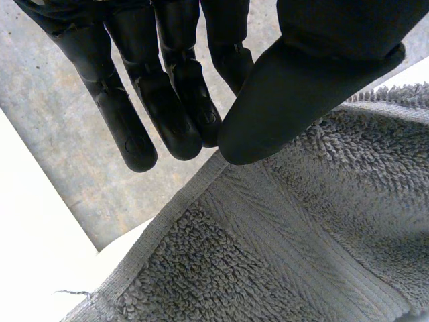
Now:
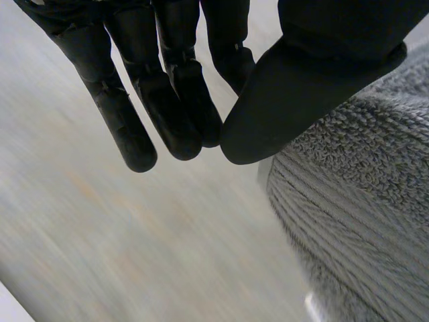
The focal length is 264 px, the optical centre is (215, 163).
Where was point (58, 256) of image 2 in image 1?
[18, 59]
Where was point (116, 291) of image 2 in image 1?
[61, 101]
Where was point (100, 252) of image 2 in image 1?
[54, 69]
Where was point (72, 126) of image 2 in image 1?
out of view
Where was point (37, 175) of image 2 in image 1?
out of view
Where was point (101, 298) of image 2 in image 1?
[48, 102]
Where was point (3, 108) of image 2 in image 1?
out of view
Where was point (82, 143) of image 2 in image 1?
out of view
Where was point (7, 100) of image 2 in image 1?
out of view
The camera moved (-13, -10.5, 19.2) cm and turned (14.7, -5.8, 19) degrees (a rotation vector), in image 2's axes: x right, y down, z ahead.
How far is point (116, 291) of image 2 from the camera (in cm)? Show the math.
Same point in image 1: (61, 101)
Lens distortion: small
With the camera's turn undone = (61, 101) rotated by (-14.7, 5.8, -19) degrees = (95, 216)
Shift in y = 216 - 291 = -75 px
Pixels from centre = 216 - 163 = 53 px
Depth = (focal length * move down - pixels from centre * move ahead) / shift = (264 * (-10.5) - 53 * 19.2) / (-75) = (-2772 - 1017.6) / (-75) = -3789.6 / (-75) = 50.5 cm
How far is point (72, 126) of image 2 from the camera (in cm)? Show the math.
Same point in image 1: out of view, so can't triangulate
Depth: about 55.3 cm
